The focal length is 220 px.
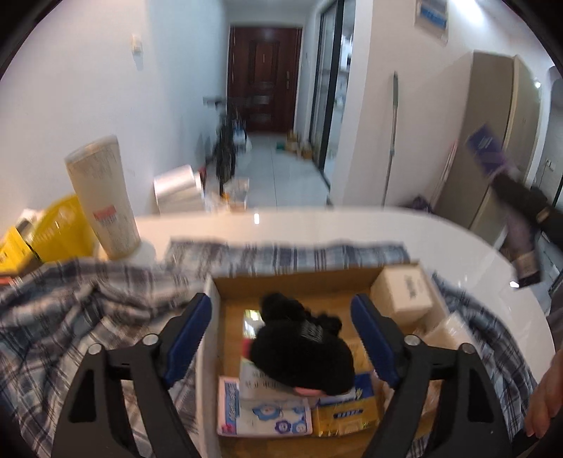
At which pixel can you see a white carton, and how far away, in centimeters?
(405,291), 18.5 centimeters

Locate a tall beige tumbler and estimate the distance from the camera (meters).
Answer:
(104, 198), 0.200 meters

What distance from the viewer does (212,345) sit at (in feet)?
0.551

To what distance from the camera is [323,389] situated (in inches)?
3.92

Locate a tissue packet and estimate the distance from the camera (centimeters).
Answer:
(267, 416), 12.0 centimeters

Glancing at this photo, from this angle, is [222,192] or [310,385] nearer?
[310,385]

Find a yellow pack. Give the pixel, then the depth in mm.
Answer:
(347, 416), 122 mm

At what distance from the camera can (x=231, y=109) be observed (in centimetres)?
190.2

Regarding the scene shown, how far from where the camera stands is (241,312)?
0.690 feet

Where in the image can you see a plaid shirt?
(88, 317)

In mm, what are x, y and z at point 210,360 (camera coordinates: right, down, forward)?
(-59, 102, 152)

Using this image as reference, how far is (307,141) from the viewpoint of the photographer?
2.839 meters

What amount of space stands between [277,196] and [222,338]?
1820 millimetres

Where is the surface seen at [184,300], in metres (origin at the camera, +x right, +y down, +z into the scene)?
(-0.106, 0.069, 0.214)

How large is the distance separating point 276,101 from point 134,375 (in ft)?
13.072

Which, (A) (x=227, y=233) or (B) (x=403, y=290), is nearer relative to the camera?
(B) (x=403, y=290)

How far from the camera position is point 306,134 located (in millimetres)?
2877

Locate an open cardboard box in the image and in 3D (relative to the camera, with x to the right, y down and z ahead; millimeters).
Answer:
[298,282], at (17, 44, 214)

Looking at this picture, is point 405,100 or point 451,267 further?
point 405,100

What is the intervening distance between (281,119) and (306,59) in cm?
122.5

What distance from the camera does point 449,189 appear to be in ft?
4.471

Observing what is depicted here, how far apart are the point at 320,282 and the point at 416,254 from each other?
0.221m

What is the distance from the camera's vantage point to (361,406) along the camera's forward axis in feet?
0.417
